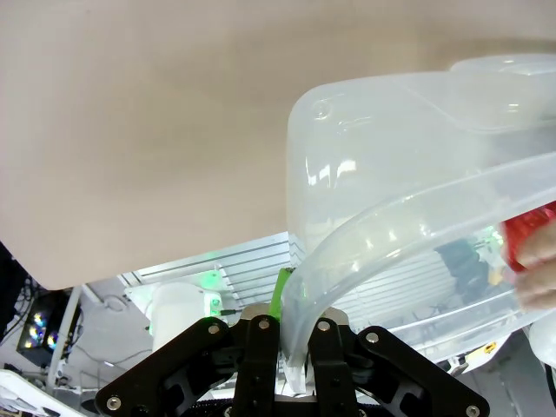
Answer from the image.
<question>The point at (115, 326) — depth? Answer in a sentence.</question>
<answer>Looking through the camera, the point at (115, 326) is about 195.9cm away.</answer>
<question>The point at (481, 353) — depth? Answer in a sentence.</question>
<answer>Looking through the camera, the point at (481, 353) is about 100.2cm away.</answer>
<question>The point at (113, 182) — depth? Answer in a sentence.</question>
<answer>Looking through the camera, the point at (113, 182) is about 34.0cm away.</answer>
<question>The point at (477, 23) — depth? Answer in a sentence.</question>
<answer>Looking through the camera, the point at (477, 23) is about 26.0cm away.</answer>
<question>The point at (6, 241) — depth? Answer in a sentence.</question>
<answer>Looking through the camera, the point at (6, 241) is about 37.1cm away.</answer>
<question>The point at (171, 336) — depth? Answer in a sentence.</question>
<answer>Looking through the camera, the point at (171, 336) is about 57.5cm away.</answer>
